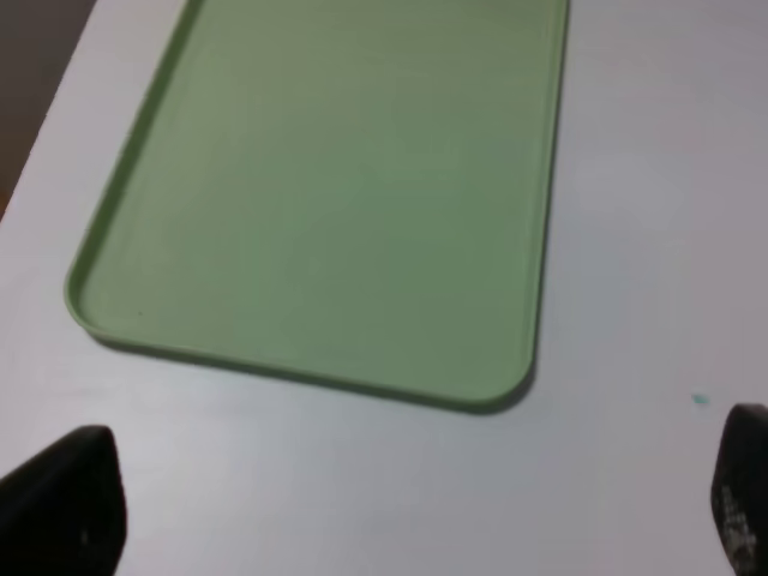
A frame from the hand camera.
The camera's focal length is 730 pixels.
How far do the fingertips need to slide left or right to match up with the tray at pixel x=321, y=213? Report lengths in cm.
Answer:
Left: 4.4 cm.
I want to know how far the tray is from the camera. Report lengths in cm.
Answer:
44.3 cm.
